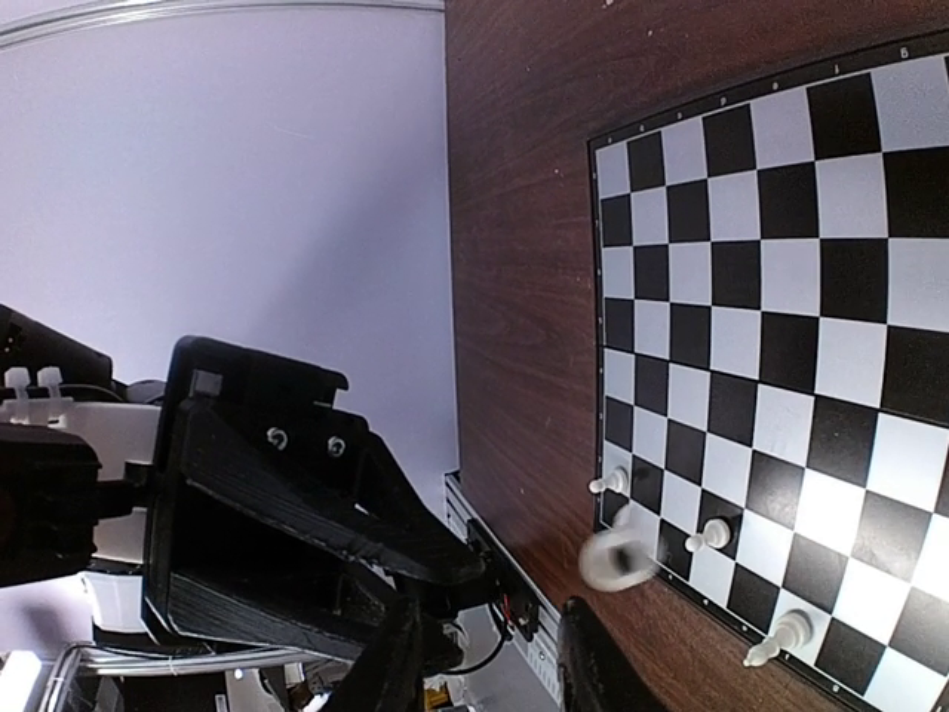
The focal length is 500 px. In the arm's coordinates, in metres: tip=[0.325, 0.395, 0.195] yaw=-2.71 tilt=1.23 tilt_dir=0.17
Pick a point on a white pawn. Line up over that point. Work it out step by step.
White pawn: pixel (716, 534)
Where the gripper would land: (887, 465)
Offset right in the picture ≈ -0.079 m
Offset up in the picture ≈ -0.062 m
Picture right, in the arm's axes = (cos(yaw), sin(yaw)) = (cos(-2.71), sin(-2.71)) = (-0.908, -0.418)
Picture up, in the arm's axes = (-sin(yaw), cos(yaw)) = (0.418, -0.908)
Move = offset right × picture right + offset up × picture up = -0.079 × (-0.908, -0.418) + (-0.062) × (0.418, -0.908) = (0.046, 0.089) m
New position = tip + move = (0.325, 0.395) + (0.046, 0.089) = (0.371, 0.484) m
Length of the move = √(0.046² + 0.089²) = 0.100 m
Lined up before moving (within 0.02 m)? 0.100 ≥ 0.02, so no
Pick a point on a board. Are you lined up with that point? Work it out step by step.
Board: pixel (773, 211)
Where the gripper would land: (887, 465)
Offset right in the picture ≈ -0.064 m
Offset up in the picture ≈ 0.095 m
Picture right, in the arm's axes = (cos(yaw), sin(yaw)) = (cos(-2.71), sin(-2.71)) = (-0.908, -0.418)
Picture up, in the arm's axes = (-sin(yaw), cos(yaw)) = (0.418, -0.908)
Move = offset right × picture right + offset up × picture up = -0.064 × (-0.908, -0.418) + 0.095 × (0.418, -0.908) = (0.098, -0.060) m
New position = tip + move = (0.325, 0.395) + (0.098, -0.060) = (0.423, 0.335) m
Length of the move = √(0.098² + (-0.060)²) = 0.115 m
Lined up (within 0.02 m)? 0.115 ≥ 0.02, so no
